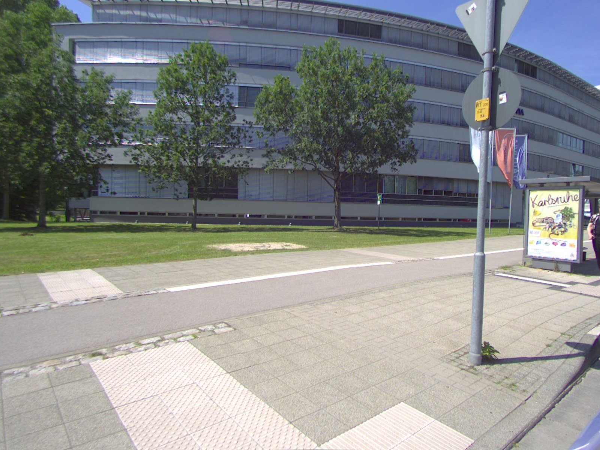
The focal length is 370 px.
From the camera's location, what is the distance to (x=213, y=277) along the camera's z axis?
723 centimetres

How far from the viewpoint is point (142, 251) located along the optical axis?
10082 millimetres

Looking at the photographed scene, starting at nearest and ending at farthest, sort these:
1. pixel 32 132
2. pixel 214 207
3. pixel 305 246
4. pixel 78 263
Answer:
pixel 78 263 → pixel 305 246 → pixel 32 132 → pixel 214 207

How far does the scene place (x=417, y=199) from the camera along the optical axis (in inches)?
1372

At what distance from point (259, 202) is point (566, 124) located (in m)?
38.6

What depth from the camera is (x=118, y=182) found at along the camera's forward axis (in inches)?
1277

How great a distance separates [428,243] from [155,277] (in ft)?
37.6

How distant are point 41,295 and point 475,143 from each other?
24102mm

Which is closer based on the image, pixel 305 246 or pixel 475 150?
pixel 305 246

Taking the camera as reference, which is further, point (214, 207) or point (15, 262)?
point (214, 207)

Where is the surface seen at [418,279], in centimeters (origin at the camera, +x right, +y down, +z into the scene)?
(236, 105, 731)

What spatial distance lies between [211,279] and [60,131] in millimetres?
21776

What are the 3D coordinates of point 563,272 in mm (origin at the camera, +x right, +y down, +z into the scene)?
(6483, 1124, 8896)

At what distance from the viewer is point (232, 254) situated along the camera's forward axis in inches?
403

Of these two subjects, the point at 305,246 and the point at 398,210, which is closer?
the point at 305,246

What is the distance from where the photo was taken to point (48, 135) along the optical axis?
23931 millimetres

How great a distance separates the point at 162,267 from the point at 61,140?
1717cm

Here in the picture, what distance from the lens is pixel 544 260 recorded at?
965 cm

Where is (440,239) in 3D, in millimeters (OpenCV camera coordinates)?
(6735, 652, 17562)

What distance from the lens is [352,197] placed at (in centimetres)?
3333

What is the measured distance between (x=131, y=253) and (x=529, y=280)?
947 centimetres

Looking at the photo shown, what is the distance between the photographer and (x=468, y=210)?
121 ft

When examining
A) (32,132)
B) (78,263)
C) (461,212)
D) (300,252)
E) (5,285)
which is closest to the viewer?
(5,285)
